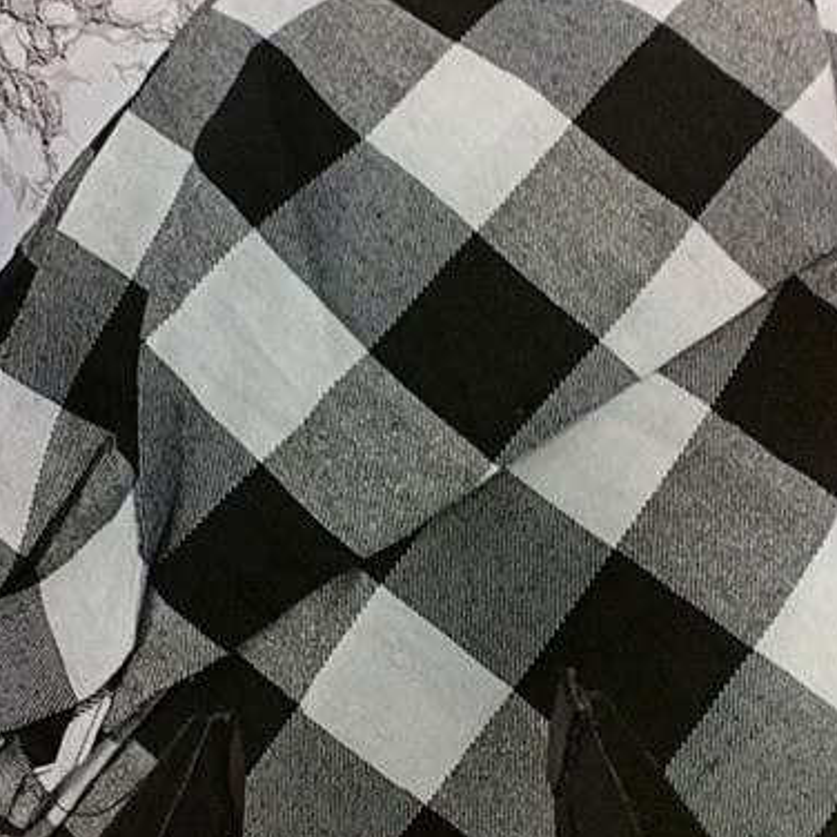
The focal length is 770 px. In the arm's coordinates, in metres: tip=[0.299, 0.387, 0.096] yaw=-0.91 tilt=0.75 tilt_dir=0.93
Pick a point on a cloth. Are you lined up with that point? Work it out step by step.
Cloth: at (577, 272)
Spot straight below the gripper: (458, 672)
Offset right in the image ≈ 0.033 m
Offset up in the image ≈ 0.088 m
Image right, in the arm's axes = (cos(yaw), sin(yaw)) = (cos(-0.91), sin(-0.91)) = (0.614, -0.790)
Image up, in the arm's axes = (-sin(yaw), cos(yaw)) = (0.790, 0.614)
Move = offset right × image right + offset up × image up = 0.033 × (0.614, -0.790) + 0.088 × (0.790, 0.614) = (0.090, 0.028) m
Target = tip + move = (0.299, 0.387) + (0.090, 0.028) = (0.389, 0.415) m
Distance to move = √(0.090² + 0.028²) = 0.094 m
Lined up (within 0.02 m)? 0.094 ≥ 0.02, so no
